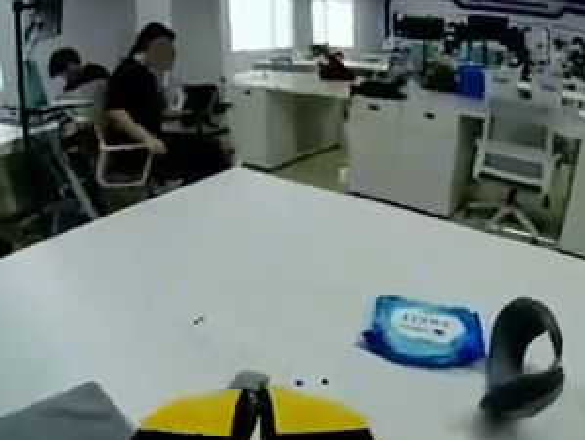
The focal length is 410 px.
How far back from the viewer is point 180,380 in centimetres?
50.4

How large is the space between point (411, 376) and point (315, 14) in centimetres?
678.0

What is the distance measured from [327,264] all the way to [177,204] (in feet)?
1.52

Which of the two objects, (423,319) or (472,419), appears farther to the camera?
(423,319)

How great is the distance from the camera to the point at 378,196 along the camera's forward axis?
293.7 centimetres

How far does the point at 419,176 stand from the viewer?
2.71m

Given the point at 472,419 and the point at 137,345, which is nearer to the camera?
the point at 472,419

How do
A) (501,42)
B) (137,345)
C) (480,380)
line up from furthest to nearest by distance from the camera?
(501,42), (137,345), (480,380)

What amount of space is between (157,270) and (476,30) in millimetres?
5844

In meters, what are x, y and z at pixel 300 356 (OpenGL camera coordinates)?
(0.014, -0.191, -0.556)

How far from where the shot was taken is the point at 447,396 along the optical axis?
481 millimetres

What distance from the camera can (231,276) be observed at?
0.74 metres

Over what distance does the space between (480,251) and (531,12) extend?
6638 mm

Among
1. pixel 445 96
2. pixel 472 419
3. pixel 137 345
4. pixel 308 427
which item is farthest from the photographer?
pixel 445 96

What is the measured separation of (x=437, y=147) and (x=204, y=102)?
208.4 cm

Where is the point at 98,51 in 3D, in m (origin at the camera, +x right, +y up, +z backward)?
(-2.330, 2.072, -4.364)

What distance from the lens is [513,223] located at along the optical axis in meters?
2.58

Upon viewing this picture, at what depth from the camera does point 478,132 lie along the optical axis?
271.2 centimetres

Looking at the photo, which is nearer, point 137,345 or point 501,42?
point 137,345

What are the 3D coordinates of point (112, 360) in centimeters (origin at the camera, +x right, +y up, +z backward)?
(-25.0, -20.5, -52.5)

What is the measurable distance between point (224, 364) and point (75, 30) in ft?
16.26

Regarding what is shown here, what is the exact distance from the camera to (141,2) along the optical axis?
4.13 metres

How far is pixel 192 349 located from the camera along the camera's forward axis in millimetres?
564
